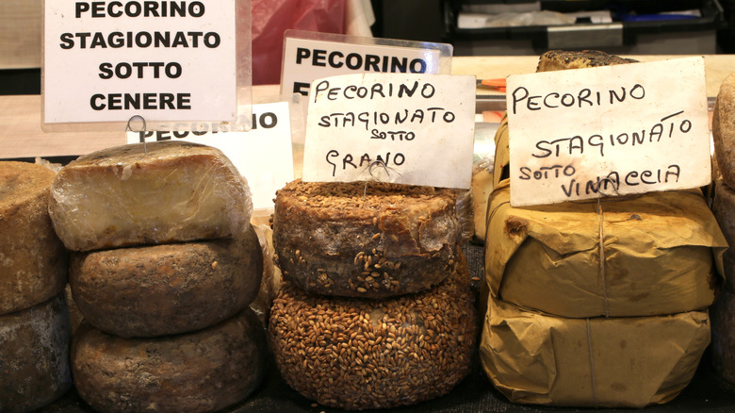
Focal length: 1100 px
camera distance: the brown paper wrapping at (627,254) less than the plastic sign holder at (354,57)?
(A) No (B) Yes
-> B
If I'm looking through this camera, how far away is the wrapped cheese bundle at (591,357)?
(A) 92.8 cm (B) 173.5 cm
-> A
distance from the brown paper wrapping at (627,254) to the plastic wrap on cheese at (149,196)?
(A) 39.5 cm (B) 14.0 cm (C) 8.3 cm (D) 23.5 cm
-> A
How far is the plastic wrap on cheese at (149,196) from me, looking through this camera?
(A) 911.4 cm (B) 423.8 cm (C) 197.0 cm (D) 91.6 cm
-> D
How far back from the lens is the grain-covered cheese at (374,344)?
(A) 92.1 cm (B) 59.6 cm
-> A
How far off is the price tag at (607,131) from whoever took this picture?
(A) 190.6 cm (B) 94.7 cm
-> B
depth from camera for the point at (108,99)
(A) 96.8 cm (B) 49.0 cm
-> A
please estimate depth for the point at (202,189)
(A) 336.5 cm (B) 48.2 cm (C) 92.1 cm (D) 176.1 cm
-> C
